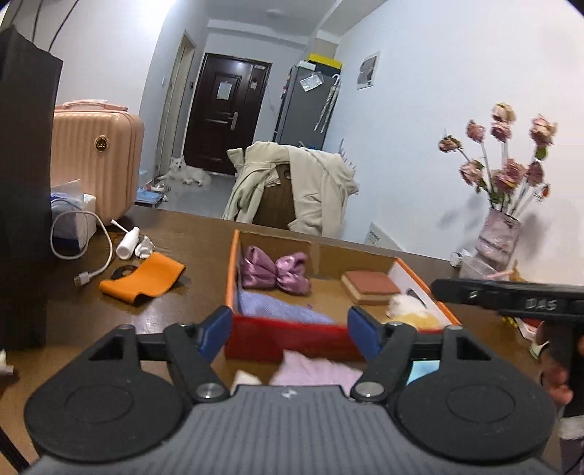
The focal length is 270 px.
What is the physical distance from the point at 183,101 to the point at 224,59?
3.410ft

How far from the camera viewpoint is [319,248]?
1.652 feet

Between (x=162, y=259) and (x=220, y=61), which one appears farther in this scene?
(x=220, y=61)

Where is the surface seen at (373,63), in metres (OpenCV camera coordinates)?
(0.703, -1.525, 1.867)

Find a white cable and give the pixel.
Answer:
(81, 279)

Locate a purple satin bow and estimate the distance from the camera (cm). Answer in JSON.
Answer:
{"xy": [276, 270], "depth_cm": 44.0}

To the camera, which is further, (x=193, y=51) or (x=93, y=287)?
(x=193, y=51)

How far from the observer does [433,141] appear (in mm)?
1178

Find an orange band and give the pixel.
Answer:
[144,278]

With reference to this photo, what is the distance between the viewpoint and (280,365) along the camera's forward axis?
0.994 ft

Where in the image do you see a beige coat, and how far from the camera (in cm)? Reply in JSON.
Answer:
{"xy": [296, 189], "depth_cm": 119.2}

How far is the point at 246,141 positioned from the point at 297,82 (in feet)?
6.505

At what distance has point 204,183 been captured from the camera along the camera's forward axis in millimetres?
3799

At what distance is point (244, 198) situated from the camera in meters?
1.135

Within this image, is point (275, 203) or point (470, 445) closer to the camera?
point (470, 445)

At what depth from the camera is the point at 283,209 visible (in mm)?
1220

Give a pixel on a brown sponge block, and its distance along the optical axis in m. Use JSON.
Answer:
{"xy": [371, 287], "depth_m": 0.474}

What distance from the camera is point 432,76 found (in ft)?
3.794

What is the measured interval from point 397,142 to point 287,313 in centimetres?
153.0

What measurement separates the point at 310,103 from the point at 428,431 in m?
3.176

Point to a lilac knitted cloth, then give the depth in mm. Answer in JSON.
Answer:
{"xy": [281, 311], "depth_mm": 331}

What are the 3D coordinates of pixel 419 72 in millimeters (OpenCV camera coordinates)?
(780, -1035, 1274)

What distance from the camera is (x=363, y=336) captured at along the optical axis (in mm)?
116
